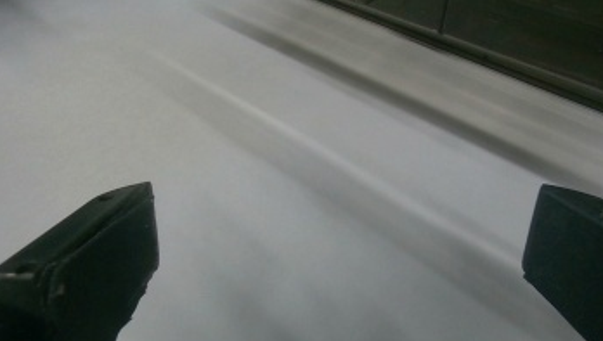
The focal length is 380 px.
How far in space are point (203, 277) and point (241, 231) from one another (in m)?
0.024

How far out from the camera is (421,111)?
0.192 m

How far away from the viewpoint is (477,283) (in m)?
0.139

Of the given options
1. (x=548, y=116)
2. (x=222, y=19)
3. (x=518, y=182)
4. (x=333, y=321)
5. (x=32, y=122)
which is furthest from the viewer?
(x=222, y=19)

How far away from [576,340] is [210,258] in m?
0.134

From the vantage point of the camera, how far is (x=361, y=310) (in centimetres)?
13.6

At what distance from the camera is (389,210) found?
0.160 metres

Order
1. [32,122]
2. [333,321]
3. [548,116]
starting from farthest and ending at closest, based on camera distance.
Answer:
[32,122]
[548,116]
[333,321]

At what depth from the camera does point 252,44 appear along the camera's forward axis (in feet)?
0.778

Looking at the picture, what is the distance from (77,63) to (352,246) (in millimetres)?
211

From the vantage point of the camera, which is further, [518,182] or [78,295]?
[518,182]

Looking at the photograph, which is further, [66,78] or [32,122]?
[66,78]

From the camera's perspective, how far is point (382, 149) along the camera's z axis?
0.590 ft

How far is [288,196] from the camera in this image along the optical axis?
168 millimetres

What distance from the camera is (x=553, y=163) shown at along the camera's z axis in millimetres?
167

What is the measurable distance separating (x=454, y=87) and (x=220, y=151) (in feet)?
0.416

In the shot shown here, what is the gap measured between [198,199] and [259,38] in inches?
4.75

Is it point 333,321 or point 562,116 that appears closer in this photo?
point 333,321

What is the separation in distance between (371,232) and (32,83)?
223mm

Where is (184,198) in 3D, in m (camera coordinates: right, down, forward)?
(-0.053, 0.013, 0.172)

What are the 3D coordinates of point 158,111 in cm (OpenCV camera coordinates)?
(-7.9, -3.2, 20.7)

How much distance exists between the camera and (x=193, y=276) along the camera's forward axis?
149 mm

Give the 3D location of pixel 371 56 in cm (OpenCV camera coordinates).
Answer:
(4.1, -6.7, 22.1)
